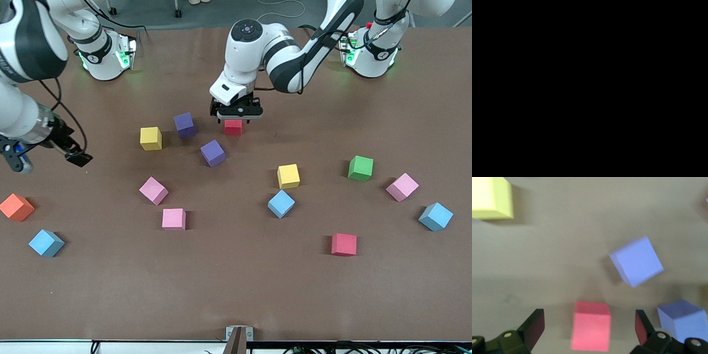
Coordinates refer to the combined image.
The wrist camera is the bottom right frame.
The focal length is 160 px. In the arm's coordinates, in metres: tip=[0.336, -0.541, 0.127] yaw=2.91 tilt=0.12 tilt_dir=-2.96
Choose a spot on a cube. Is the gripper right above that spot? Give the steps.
Cube: pixel (590, 325)
Spot straight below the gripper: (586, 289)
Offset right in the picture ≈ 0.004 m
Offset up in the picture ≈ -0.044 m
Picture right, in the arm's axes = (cos(yaw), sin(yaw)) = (cos(2.91), sin(2.91)) = (-0.973, 0.230)
Picture up, in the arm's axes = (-sin(yaw), cos(yaw)) = (-0.230, -0.973)
Move = offset right * picture right + offset up * picture up = 0.004 * (-0.973, 0.230) + (-0.044) * (-0.230, -0.973) = (0.006, 0.044) m
Target = tip + move = (0.336, -0.541) + (0.006, 0.044) = (0.342, -0.497) m
Distance to move = sqrt(0.006^2 + 0.044^2) = 0.044 m
Lined up (within 0.02 m)? 0.044 >= 0.02, so no
